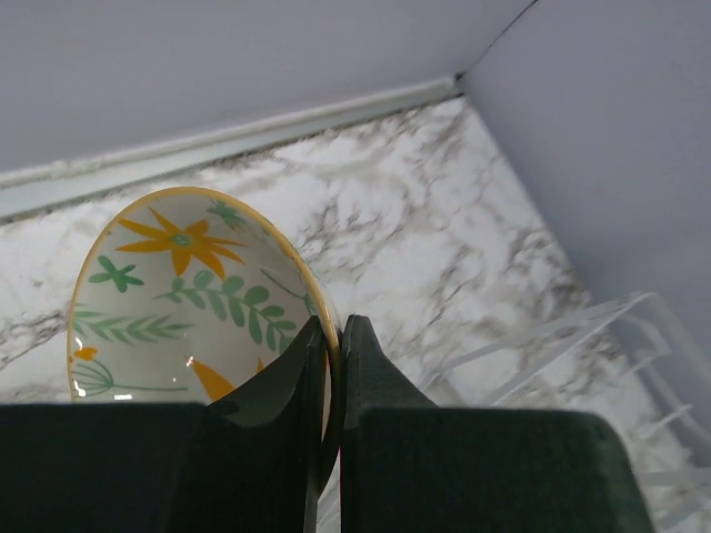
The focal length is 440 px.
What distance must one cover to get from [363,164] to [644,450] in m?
0.520

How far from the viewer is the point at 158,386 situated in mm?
176

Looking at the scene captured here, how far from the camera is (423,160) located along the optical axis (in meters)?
0.544

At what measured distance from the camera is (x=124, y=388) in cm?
17.1

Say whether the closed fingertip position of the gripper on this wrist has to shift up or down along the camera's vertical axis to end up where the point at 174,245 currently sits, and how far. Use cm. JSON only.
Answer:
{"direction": "up", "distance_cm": 2.8}

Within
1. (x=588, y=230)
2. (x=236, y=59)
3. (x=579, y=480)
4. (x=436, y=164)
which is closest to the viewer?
(x=579, y=480)

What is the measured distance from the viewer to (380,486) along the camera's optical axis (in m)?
0.030

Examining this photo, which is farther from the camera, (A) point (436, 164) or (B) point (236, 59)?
(A) point (436, 164)

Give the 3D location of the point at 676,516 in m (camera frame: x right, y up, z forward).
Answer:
(0.410, -0.317, 0.560)

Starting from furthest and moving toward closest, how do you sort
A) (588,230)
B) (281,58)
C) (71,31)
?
(588,230) > (281,58) > (71,31)

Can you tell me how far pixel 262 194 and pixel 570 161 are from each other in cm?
44.3

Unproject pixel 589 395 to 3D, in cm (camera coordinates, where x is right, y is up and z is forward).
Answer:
(29.4, -15.8, 55.3)

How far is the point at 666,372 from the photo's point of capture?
0.621 m

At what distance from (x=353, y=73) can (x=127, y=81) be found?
0.803 ft

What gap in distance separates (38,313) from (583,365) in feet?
1.929

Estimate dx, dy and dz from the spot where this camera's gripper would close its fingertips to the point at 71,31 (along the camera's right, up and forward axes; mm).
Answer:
(-156, 155, 95)

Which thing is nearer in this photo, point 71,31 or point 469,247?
point 71,31

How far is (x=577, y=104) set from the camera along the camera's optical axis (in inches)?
22.55

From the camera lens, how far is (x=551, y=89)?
0.585m

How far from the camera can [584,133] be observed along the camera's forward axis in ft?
1.906

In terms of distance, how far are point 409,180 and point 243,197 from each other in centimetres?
20.7

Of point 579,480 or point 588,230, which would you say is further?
point 588,230

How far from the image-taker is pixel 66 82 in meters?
0.274

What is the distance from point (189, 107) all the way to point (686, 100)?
537 mm

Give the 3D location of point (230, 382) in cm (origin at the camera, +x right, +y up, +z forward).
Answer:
(-5.2, -4.5, 17.6)

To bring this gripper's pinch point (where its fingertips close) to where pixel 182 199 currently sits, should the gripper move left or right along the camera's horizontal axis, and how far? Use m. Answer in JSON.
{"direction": "left", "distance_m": 0.050}

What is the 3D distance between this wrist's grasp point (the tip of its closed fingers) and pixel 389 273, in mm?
309
